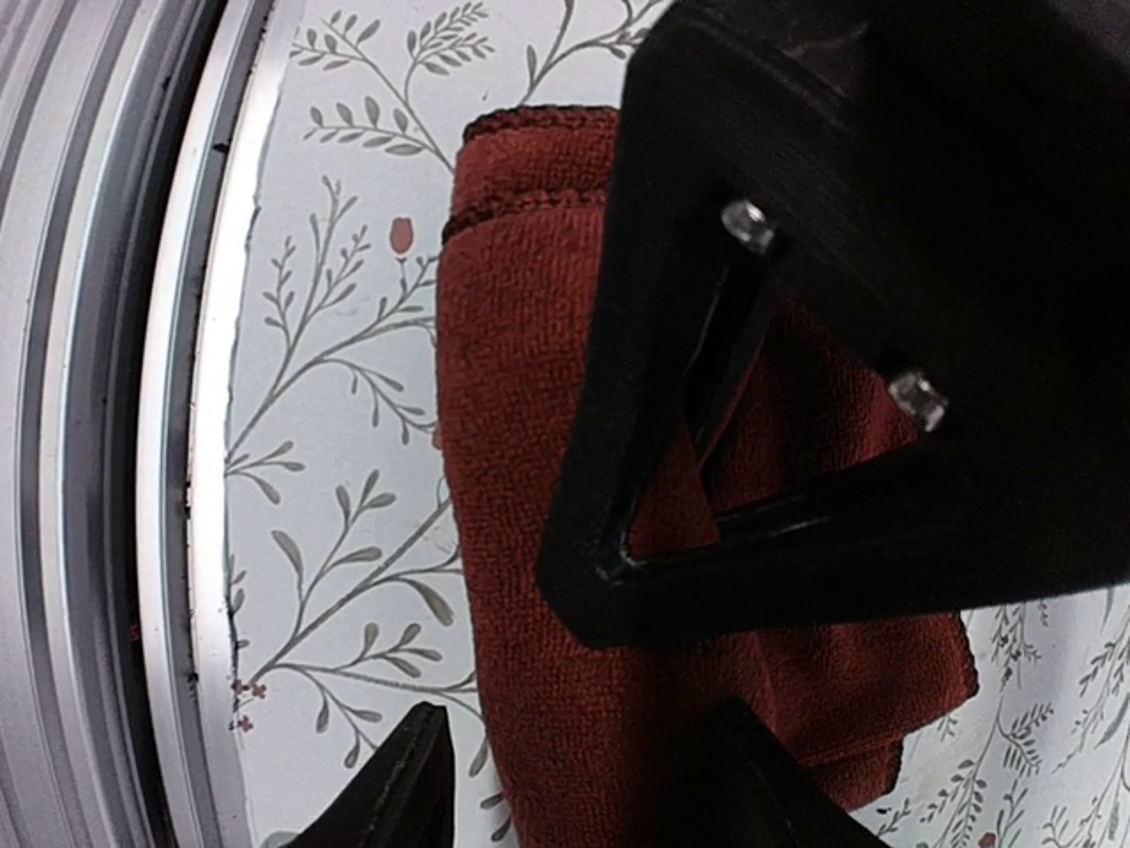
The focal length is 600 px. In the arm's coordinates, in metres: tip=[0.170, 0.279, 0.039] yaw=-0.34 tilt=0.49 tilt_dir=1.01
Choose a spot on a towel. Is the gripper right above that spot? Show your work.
Towel: pixel (587, 723)
Going straight down, the gripper lands at: (576, 727)
Error right in the image ≈ 0.001 m
Error up in the image ≈ 0.004 m
Image right, in the arm's axes = (cos(yaw), sin(yaw)) = (cos(-0.34), sin(-0.34)) = (0.943, -0.333)
Image up, in the arm's axes = (-sin(yaw), cos(yaw)) = (0.333, 0.943)
Move = error right · image right + error up · image up = 0.001 · (0.943, -0.333) + 0.004 · (0.333, 0.943) = (0.002, 0.003) m
New position = tip + move = (0.170, 0.279) + (0.002, 0.003) = (0.172, 0.282) m
Length of the move = √(0.002² + 0.003²) = 0.004 m
Lined up (within 0.02 m)? 0.004 < 0.02, so yes
